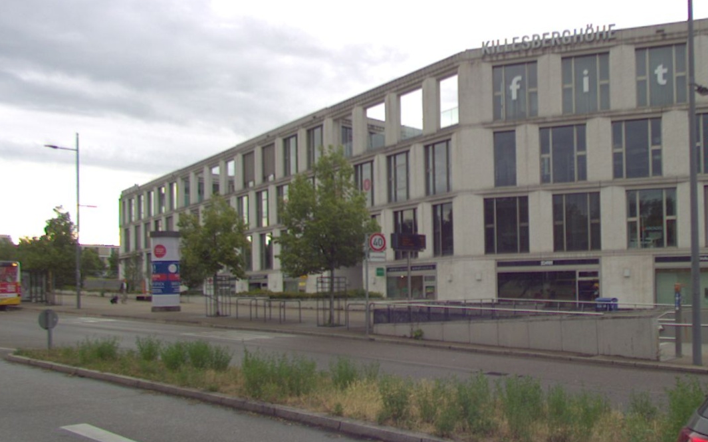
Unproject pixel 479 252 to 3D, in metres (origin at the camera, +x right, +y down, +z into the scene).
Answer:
(7.67, 1.82, 39.72)

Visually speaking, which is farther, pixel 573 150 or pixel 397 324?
pixel 573 150

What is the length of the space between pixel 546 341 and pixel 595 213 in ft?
76.7

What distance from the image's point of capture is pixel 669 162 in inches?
1396

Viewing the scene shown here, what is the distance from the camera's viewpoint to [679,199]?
35090 mm

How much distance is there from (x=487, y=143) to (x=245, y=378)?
3232 centimetres

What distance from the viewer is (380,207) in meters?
47.6

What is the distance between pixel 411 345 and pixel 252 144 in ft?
164

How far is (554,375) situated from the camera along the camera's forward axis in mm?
12639

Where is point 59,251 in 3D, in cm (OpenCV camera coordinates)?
(-1958, 212, 4767)

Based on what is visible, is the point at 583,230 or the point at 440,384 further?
the point at 583,230

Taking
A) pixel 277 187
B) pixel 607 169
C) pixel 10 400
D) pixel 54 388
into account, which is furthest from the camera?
pixel 277 187

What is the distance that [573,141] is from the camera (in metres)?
38.1

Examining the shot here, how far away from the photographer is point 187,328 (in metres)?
28.2

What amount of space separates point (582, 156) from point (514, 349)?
2387 cm

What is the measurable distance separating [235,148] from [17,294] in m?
28.6

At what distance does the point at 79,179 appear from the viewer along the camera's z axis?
42622 mm

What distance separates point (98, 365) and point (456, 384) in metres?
6.23

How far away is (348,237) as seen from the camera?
25361 millimetres

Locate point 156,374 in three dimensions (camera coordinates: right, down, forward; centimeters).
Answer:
(-301, 231, 1059)

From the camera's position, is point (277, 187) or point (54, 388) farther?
point (277, 187)

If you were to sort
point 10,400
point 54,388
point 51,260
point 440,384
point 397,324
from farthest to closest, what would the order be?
point 51,260 > point 397,324 > point 440,384 > point 54,388 > point 10,400

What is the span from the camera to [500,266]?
38912mm
